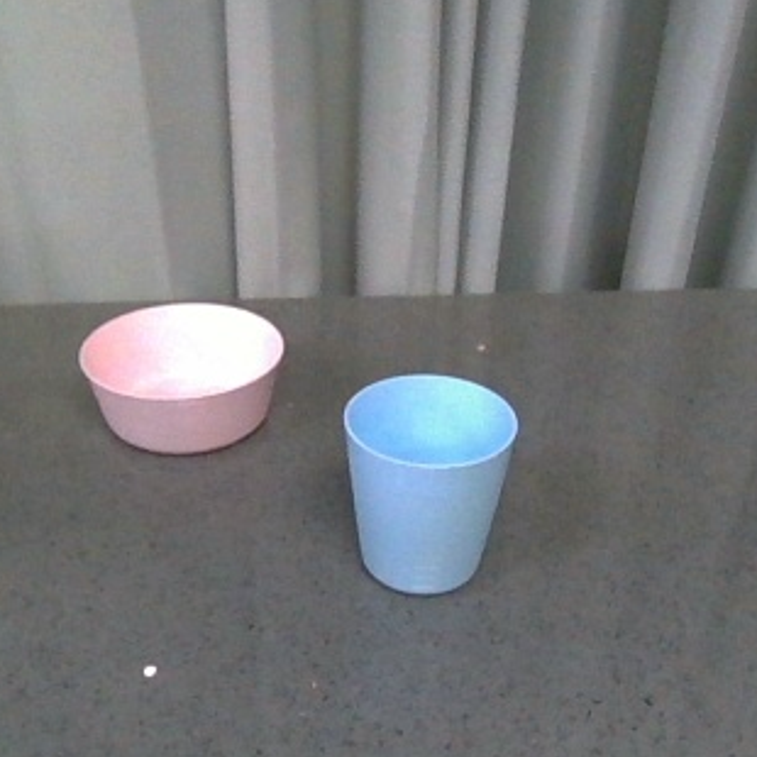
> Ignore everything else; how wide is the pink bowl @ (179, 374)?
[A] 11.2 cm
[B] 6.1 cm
A
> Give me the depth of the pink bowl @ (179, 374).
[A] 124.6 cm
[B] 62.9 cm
B
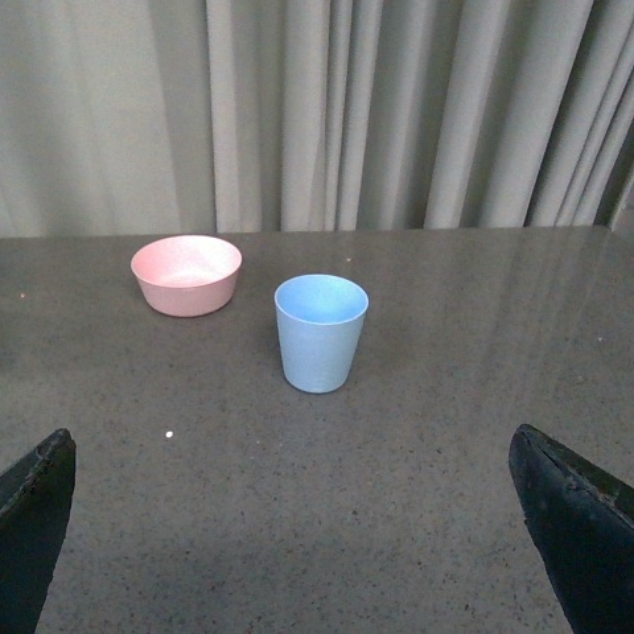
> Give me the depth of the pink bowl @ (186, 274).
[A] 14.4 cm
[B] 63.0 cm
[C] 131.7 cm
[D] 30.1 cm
B
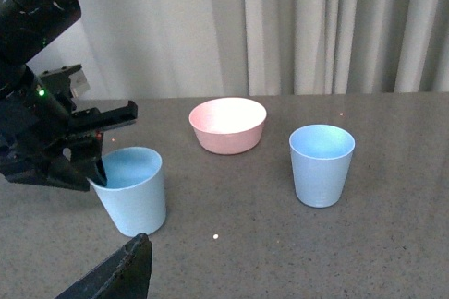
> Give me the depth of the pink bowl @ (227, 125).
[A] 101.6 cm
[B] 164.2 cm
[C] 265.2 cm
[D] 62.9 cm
D
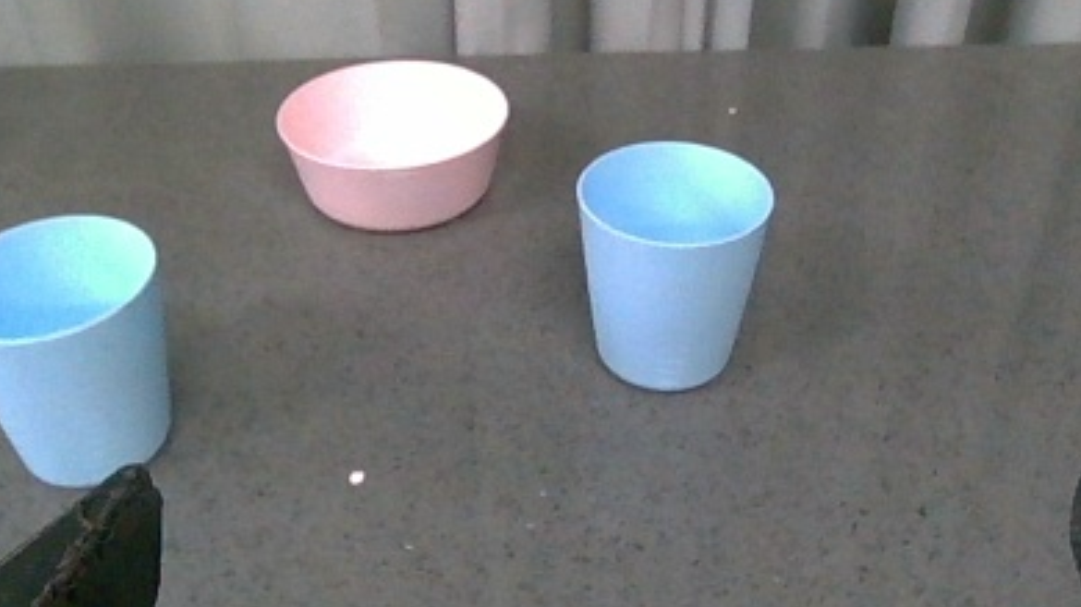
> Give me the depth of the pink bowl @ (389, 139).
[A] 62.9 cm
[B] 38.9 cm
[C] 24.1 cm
A
